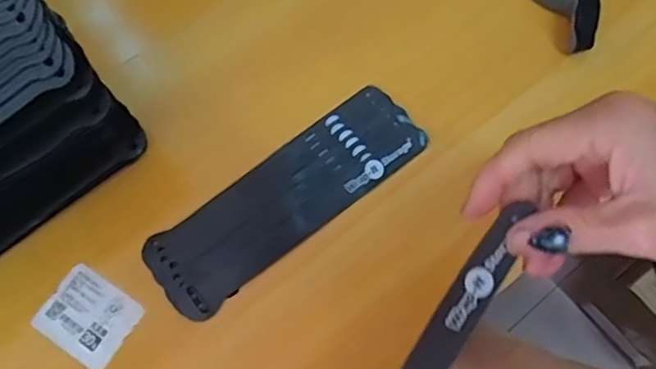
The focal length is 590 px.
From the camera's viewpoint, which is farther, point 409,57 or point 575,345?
point 575,345

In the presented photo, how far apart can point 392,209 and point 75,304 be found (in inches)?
9.15

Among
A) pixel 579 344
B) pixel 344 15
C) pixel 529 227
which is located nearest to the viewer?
pixel 529 227

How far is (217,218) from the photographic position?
1.330ft

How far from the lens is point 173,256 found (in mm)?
392

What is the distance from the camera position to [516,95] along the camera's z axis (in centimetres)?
46.6

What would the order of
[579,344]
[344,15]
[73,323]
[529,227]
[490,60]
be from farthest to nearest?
[579,344], [344,15], [490,60], [73,323], [529,227]

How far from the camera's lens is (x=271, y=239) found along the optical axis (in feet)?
1.325

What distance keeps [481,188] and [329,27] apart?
1.033 feet

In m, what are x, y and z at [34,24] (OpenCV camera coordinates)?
(-0.157, -0.086, 0.316)

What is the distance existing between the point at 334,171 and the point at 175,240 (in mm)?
118

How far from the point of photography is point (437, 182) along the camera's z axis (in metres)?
0.449

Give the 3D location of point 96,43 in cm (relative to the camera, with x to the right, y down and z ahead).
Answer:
(-20.8, -12.6, 53.1)

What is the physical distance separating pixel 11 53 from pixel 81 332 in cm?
17.8

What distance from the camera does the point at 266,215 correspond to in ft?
1.337

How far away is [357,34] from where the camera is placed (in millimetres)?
528

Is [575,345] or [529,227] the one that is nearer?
[529,227]

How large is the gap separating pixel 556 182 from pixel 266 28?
13.66 inches

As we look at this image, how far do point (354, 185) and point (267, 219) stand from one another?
0.064 metres

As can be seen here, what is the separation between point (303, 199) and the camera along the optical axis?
410 mm

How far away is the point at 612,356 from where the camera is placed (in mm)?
837

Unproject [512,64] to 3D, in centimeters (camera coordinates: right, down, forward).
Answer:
(14.6, -9.5, 46.9)

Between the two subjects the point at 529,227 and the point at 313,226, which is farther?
the point at 313,226
